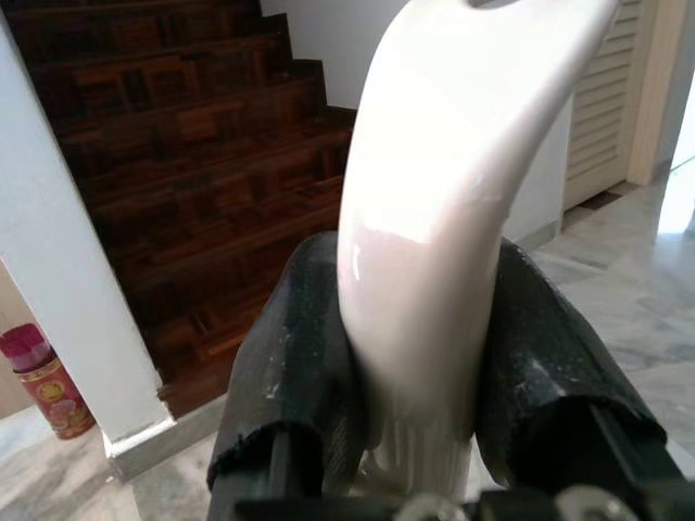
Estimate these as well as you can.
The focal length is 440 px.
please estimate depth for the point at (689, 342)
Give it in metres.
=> approx. 1.088 m
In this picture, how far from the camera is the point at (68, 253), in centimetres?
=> approx. 78.8 cm
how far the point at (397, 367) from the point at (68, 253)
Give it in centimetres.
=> approx. 88.7 cm
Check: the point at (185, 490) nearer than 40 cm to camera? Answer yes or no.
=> no
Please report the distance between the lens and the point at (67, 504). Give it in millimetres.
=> approx. 942 mm
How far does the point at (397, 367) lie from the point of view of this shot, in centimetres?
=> approx. 6.1 cm
